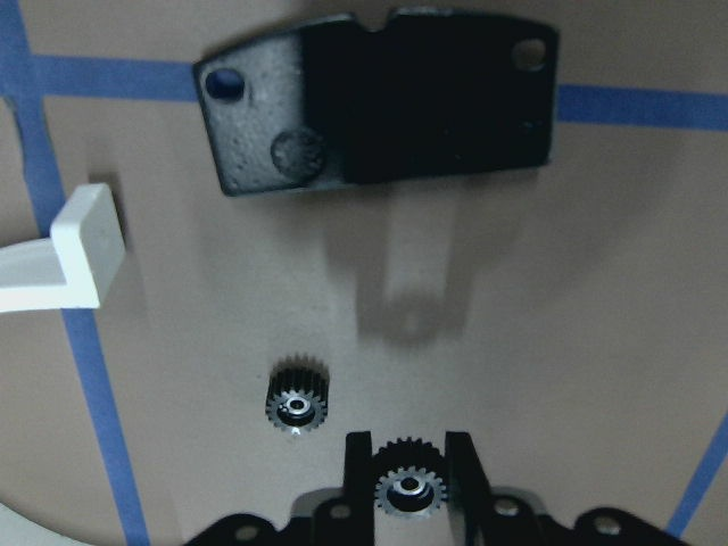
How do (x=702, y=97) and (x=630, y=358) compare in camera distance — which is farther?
(x=630, y=358)

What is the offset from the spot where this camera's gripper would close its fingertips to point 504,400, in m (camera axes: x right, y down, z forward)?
(0.039, -0.010, 0.038)

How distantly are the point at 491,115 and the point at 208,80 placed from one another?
0.07m

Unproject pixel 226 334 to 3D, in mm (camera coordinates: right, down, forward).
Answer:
(-47, 20, 177)

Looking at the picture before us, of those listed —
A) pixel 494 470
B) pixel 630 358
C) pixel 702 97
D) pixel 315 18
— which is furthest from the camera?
pixel 494 470

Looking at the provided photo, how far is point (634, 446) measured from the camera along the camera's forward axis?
0.704ft

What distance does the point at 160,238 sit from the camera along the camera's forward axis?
158 millimetres

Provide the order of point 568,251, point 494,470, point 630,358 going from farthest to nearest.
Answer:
point 494,470 → point 630,358 → point 568,251

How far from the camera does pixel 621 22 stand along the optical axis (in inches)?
5.31

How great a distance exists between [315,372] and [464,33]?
11.8 cm

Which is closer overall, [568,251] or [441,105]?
[441,105]

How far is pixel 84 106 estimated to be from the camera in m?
0.14

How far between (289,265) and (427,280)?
0.145ft

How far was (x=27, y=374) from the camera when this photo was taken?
0.18 metres

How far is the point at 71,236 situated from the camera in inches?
5.04

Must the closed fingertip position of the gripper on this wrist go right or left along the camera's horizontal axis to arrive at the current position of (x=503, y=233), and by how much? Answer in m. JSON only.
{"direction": "right", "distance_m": 0.030}

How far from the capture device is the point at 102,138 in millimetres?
143

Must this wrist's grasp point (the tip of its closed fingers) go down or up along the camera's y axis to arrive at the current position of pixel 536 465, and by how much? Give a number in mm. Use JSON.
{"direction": "down", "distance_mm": 21}

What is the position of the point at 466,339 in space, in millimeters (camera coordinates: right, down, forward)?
(35, 22, 183)

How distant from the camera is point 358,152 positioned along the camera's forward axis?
0.14 m

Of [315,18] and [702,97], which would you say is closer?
[315,18]

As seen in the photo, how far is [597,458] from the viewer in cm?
21.7

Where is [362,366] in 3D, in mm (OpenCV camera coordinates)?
(-2, 32, 187)

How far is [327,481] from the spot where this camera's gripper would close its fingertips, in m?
0.07

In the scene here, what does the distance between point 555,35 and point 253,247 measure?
0.329ft

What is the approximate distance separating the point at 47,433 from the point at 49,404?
16 millimetres

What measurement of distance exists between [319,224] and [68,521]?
175mm
